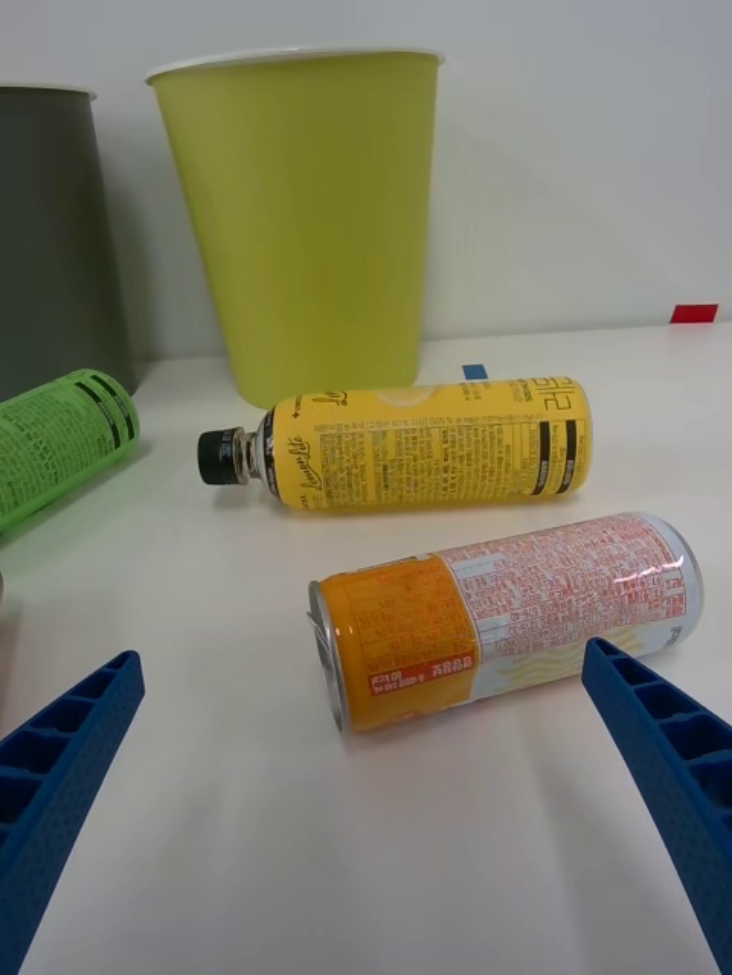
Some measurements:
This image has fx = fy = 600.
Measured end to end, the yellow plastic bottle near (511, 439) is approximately 8.1 inches.
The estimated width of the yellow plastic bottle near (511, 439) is 2.4 inches.
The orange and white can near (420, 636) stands 2.2 inches high.
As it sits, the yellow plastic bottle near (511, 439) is 2.5 inches tall.
